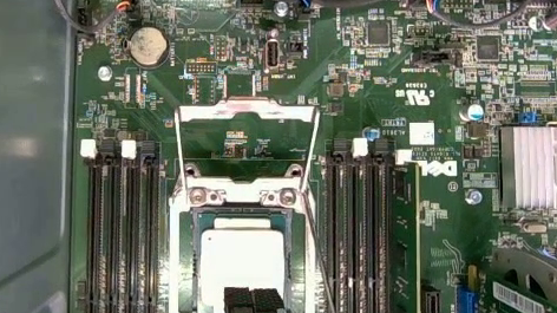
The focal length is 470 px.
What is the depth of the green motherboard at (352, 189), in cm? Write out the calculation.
True size ~ 22.7 cm
Opposite edges: (74, 181), (504, 194)
Size in the image = sqrt((504 - 74)**2 + (194 - 181)**2) = 430 px
Depth = focal length * true size / size in the image = 470 * 22.7 / 430 = 24.8 cm
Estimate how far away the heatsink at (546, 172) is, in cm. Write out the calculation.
True size ~ 4.1 cm
Opposite edges: (546, 126), (546, 208)
Size in the image = 208 - 126 = 82 px
Depth = focal length * true size / size in the image = 470 * 4.1 / 82 = 23.5 cm
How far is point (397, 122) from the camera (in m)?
0.246
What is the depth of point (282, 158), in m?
0.247
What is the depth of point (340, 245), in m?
0.241
